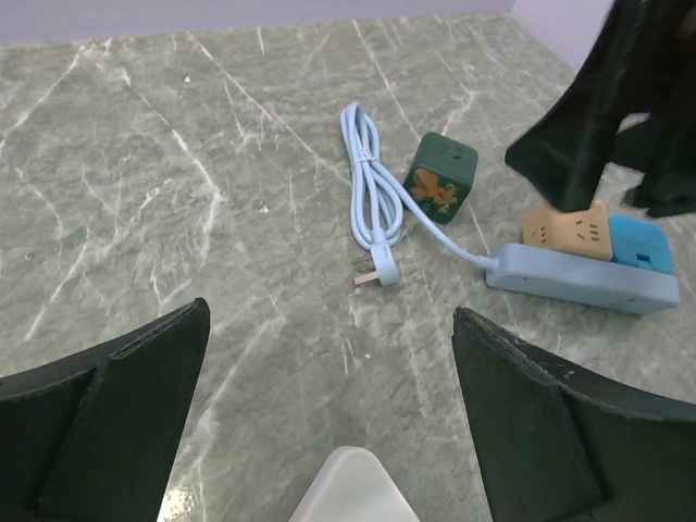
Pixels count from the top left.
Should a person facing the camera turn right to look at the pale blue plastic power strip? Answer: no
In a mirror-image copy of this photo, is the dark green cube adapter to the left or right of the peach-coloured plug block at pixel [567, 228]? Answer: right
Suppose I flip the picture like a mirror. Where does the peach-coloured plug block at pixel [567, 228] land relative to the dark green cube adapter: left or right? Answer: left
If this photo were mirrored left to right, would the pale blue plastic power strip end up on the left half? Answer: yes
